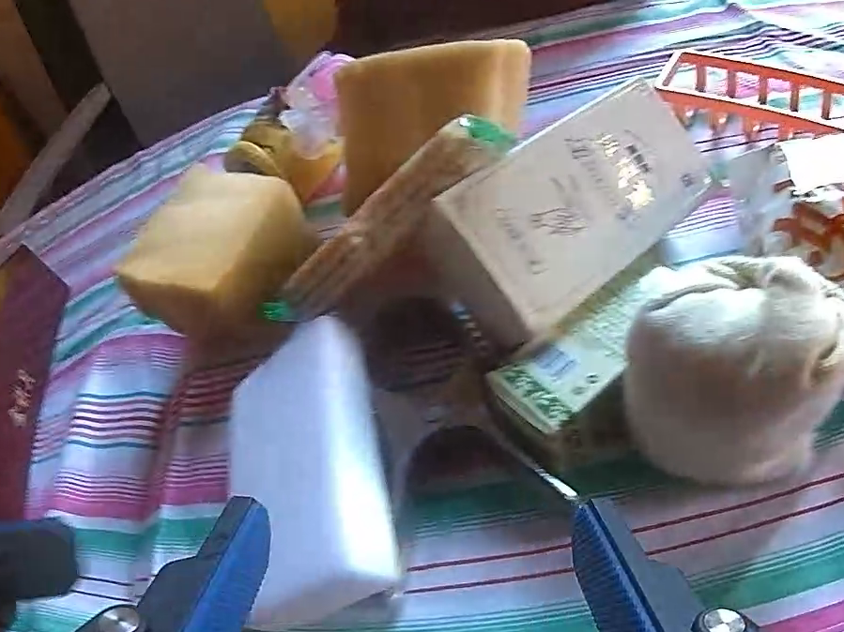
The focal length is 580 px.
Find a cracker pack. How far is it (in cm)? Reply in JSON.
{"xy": [393, 220], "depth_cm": 20.1}
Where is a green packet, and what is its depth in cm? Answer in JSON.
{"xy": [554, 391], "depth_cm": 17.4}
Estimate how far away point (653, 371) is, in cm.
14.7
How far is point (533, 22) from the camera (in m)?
0.400
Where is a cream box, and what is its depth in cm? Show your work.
Position in the image: (563, 203)
Opposite edges: (521, 144), (612, 279)
Apparent span = √((612 − 521)² + (279 − 144)²) = 163 px
Actual span ≈ 5.5 cm
Distance = focal length × actual span / apparent span = 580 × 5.5 / 163 = 19.6 cm
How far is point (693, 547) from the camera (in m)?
0.160
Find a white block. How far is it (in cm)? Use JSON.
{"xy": [319, 474], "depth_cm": 17.5}
